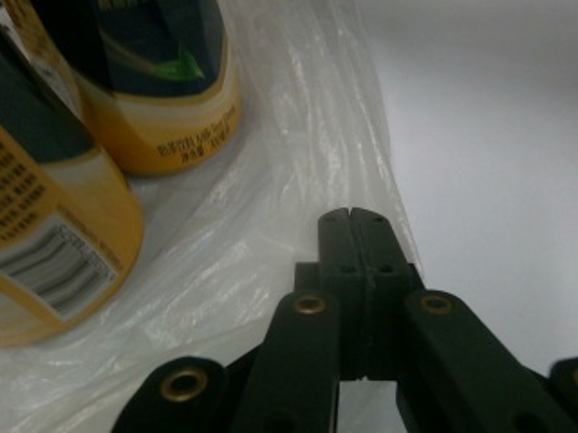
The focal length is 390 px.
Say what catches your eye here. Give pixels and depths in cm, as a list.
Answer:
- bottle bases (18, 181): 8.1 cm

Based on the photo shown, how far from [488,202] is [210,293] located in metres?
0.100

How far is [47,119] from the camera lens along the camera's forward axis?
0.087m

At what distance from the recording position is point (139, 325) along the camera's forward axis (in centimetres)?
11.3

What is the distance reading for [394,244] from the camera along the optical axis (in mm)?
90

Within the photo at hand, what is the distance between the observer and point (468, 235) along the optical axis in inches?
5.06

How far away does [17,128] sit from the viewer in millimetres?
79

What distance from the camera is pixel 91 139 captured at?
105 mm

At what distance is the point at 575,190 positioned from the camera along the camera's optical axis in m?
0.138

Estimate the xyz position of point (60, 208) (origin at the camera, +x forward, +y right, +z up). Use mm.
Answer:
(91, -51, 2)

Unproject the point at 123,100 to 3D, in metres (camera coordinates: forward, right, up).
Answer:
(0.114, -0.047, 0.033)

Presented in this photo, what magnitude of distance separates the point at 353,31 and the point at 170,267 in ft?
0.444

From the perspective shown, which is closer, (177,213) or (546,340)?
(546,340)

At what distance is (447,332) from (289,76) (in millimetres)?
132

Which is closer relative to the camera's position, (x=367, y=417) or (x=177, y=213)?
(x=367, y=417)

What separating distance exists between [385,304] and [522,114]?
4.94 inches

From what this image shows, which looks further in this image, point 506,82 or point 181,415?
point 506,82

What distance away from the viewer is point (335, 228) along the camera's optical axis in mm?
101
